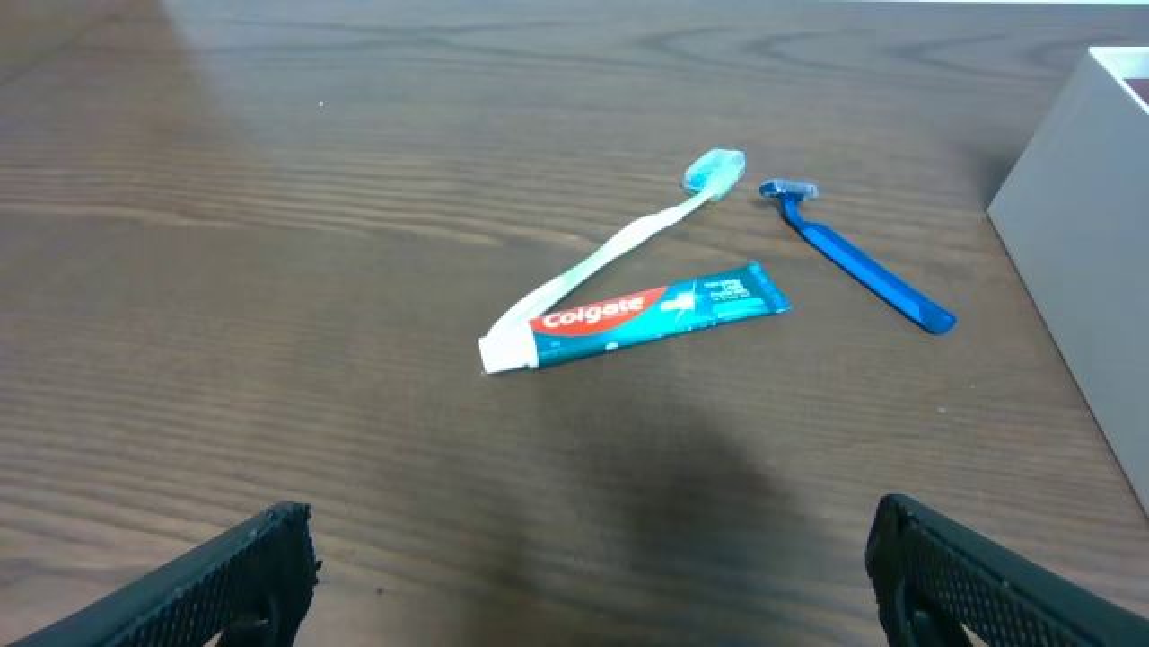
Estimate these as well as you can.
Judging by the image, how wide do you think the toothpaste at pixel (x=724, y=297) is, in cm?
2.2 centimetres

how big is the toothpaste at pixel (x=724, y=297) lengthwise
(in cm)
14.4 centimetres

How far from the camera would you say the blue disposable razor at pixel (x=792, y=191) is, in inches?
12.5 inches

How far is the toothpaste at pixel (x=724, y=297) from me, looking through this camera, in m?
0.275 metres

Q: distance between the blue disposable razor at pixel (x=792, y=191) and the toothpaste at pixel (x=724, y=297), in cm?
8.9 centimetres

